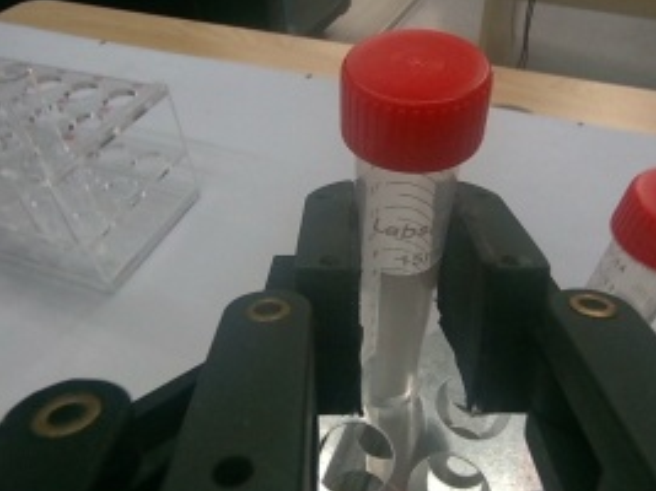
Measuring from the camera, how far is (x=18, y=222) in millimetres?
274

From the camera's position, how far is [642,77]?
1730 mm

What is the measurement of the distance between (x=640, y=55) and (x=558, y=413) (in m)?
2.207

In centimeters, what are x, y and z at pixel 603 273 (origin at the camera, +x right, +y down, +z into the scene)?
(6.0, 0.6, 11.3)

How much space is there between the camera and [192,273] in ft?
0.906

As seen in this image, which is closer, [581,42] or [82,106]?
[82,106]

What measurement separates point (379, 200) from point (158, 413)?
0.042m

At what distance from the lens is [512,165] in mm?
320

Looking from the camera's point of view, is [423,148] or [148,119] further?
[148,119]

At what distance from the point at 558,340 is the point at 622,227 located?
4.8 cm

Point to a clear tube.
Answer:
[406, 295]

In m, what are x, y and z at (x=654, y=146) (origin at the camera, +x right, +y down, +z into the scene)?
(0.208, -0.063, 0.325)

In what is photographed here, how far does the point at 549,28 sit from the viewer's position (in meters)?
2.024

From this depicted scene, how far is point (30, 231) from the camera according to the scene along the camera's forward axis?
27.8cm

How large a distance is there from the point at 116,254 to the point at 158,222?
0.030 metres

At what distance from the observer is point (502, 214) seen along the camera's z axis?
0.089m

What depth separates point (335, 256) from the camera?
7.9 cm

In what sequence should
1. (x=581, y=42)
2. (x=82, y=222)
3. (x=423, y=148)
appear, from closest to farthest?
(x=423, y=148), (x=82, y=222), (x=581, y=42)
